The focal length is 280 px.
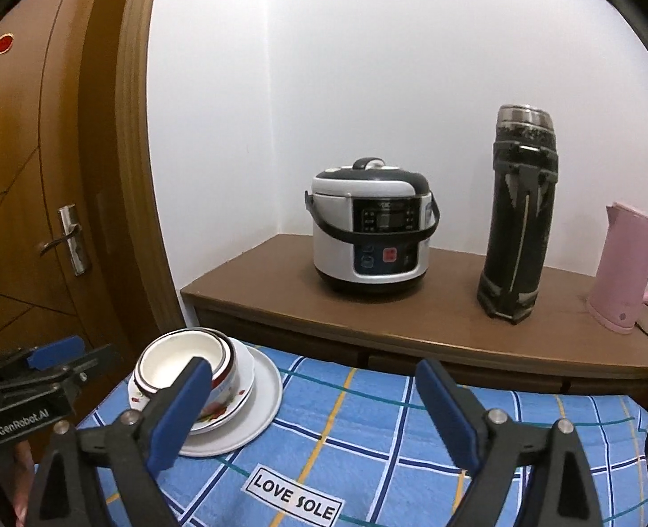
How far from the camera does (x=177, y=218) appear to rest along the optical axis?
45.9 centimetres

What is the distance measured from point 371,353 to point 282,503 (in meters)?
0.241

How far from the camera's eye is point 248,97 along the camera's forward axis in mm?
589

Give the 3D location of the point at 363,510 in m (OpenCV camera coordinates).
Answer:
(0.039, 0.217, 0.166)

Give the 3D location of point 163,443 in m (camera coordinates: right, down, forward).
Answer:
(-0.050, 0.055, 0.060)

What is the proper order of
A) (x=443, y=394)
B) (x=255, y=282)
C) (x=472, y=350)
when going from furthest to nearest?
(x=255, y=282), (x=472, y=350), (x=443, y=394)

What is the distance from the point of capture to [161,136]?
388 mm

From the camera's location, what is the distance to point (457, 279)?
19.54 inches

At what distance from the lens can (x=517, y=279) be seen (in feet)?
1.053

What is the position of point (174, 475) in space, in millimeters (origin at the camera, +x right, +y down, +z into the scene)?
(-154, 215, 184)

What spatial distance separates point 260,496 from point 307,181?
2.325 feet

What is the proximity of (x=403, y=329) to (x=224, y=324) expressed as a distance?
12.39 inches

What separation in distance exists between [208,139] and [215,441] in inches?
21.44

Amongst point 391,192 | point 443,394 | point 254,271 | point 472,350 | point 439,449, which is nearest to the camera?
point 443,394

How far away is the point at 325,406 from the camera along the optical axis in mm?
288

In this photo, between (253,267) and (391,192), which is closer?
(391,192)

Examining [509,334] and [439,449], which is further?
[509,334]

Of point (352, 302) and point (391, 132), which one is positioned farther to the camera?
point (391, 132)

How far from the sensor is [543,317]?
13.75 inches

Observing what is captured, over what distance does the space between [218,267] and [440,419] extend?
57.4 cm

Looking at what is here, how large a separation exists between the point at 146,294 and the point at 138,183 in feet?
0.640

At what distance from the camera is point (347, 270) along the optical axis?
1.351 ft

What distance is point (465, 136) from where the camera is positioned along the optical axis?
1.775 feet
